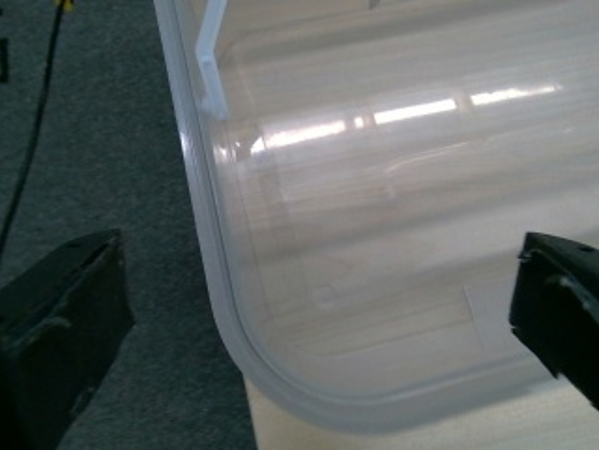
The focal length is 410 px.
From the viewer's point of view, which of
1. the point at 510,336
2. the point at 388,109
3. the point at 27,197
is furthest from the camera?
the point at 27,197

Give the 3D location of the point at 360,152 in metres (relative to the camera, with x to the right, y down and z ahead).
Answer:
(0.031, -0.037, 0.209)

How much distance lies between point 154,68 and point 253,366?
938 mm

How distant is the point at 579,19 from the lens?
232mm

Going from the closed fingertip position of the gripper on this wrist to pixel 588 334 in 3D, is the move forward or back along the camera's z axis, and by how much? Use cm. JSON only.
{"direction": "back", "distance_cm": 4.2}

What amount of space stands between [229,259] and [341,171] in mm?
71

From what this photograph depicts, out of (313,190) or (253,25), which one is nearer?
(313,190)

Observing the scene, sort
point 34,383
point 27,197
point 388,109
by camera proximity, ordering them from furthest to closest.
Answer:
point 27,197, point 388,109, point 34,383

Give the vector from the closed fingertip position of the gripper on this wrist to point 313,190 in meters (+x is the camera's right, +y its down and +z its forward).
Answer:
(0.002, -0.025, 0.090)

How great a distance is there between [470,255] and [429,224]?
0.024m

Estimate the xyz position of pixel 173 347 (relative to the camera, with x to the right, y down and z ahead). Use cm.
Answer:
(-25.4, 24.6, 80.3)

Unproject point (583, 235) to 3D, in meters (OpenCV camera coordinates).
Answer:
(0.138, 0.005, 0.202)

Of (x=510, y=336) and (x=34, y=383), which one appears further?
(x=510, y=336)

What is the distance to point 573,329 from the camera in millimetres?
75

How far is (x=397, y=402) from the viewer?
0.599ft

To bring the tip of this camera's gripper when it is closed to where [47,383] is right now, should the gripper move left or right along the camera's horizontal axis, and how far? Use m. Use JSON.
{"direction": "left", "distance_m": 0.045}

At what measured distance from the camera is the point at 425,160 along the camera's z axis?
0.685 feet

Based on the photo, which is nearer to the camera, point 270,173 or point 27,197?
point 270,173

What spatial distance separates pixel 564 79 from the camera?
222mm

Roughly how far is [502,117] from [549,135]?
1.00 inches

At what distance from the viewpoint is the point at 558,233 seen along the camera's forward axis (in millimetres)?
202

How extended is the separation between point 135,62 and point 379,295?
0.964 metres

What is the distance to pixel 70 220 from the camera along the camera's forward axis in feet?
2.802

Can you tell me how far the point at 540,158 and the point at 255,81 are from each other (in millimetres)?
152

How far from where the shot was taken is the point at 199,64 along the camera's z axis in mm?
217

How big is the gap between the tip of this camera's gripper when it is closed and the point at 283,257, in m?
0.083

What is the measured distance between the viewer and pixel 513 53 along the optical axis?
225mm
